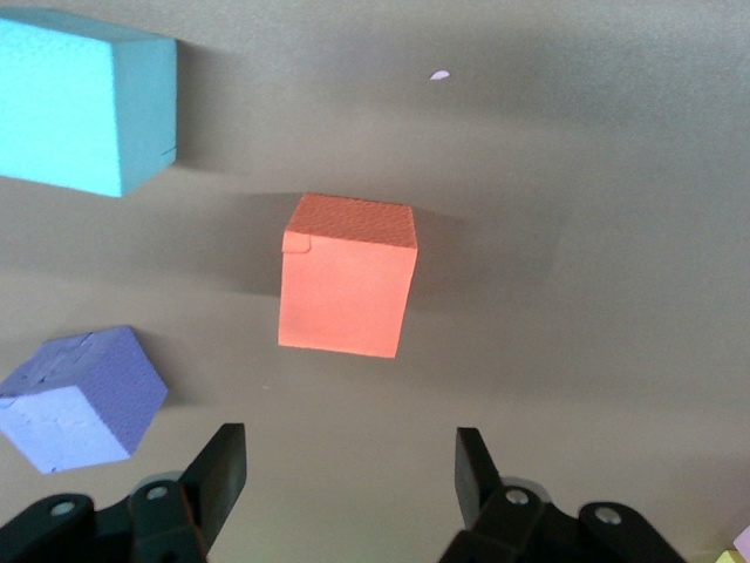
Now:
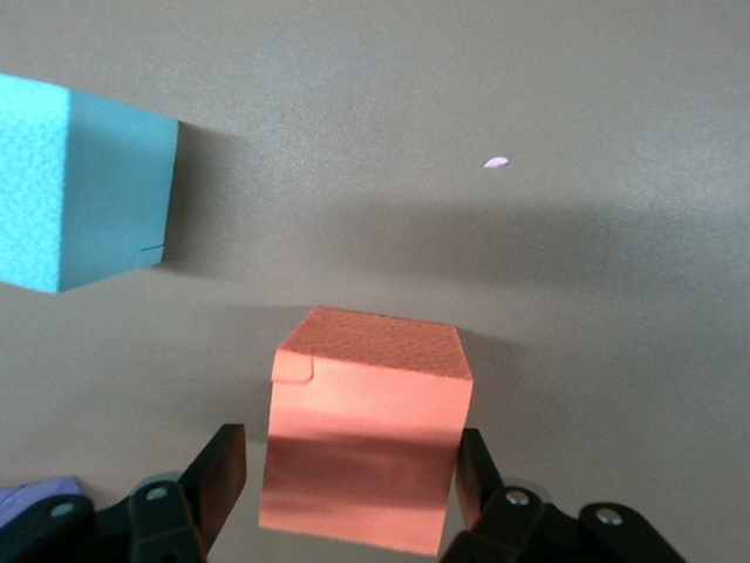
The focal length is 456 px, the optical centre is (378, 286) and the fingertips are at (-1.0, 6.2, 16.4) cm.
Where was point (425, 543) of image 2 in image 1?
[387, 351]
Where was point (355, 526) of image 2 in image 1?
[341, 342]
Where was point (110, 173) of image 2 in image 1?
[139, 99]
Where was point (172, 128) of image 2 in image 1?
[173, 48]
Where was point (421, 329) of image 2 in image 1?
[385, 209]
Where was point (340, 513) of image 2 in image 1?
[330, 335]
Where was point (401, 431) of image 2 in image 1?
[369, 285]
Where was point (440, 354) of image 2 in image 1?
[397, 230]
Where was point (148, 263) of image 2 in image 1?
[167, 163]
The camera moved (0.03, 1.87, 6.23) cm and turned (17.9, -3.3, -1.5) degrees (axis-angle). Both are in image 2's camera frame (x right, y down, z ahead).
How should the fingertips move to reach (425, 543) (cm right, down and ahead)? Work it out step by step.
Same point in image 1: (387, 351)
Lens distortion: small, but there's too little parallax to triangulate reliably
Estimated depth ≈ 14.6 cm
Right of the camera = (x - centre x) × depth / focal length = (425 - 378) × 14.6 / 456 = 1.5 cm
Down from the camera = (y - centre y) × depth / focal length = (543 - 286) × 14.6 / 456 = 8.2 cm
Offset = (right, down, depth) - fingertips = (1.5, 8.2, 14.6) - (-1.0, 6.2, 16.4) = (2.5, 2.0, -1.8) cm
Between the fingers? no
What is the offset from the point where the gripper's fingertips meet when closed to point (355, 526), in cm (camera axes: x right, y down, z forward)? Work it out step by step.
Same point in image 1: (341, 342)
Lens distortion: small, but there's too little parallax to triangulate reliably
Estimated depth ≈ 14.5 cm
Right of the camera = (x - centre x) × depth / focal length = (355 - 378) × 14.5 / 456 = -0.7 cm
Down from the camera = (y - centre y) × depth / focal length = (526 - 286) × 14.5 / 456 = 7.6 cm
Offset = (right, down, depth) - fingertips = (-0.7, 7.6, 14.5) - (-1.0, 6.2, 16.4) = (0.3, 1.4, -1.9) cm
Between the fingers? maybe
